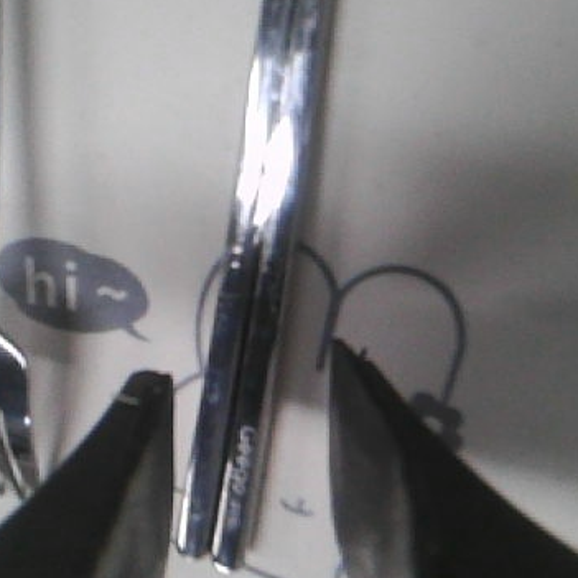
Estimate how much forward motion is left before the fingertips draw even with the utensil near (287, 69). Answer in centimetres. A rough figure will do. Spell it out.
three centimetres
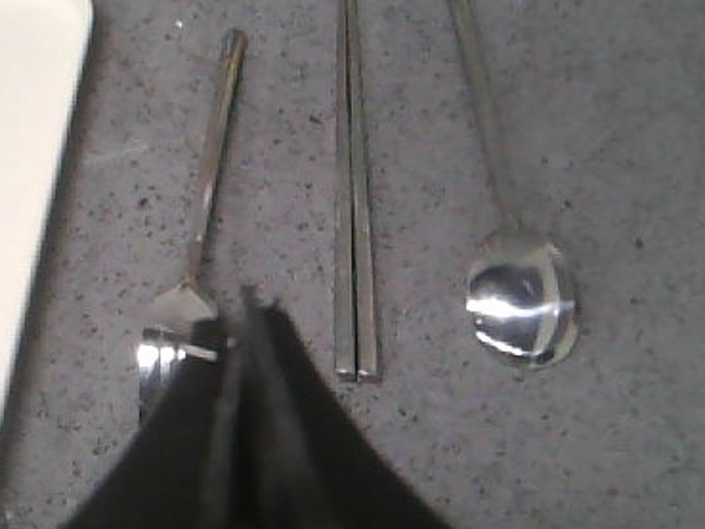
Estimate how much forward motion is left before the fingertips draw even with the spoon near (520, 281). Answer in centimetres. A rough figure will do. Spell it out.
nineteen centimetres
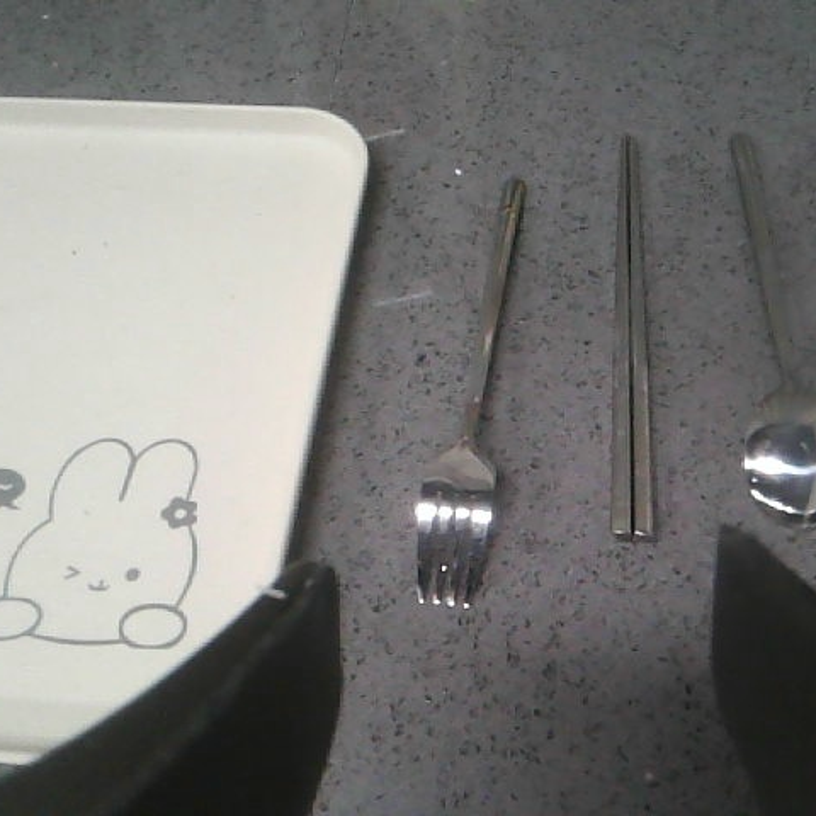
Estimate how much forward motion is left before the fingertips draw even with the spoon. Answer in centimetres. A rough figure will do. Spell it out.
seventeen centimetres
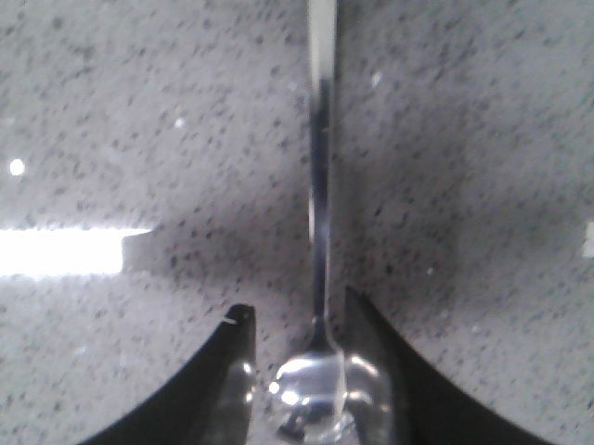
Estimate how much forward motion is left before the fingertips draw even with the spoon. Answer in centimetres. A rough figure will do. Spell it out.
three centimetres
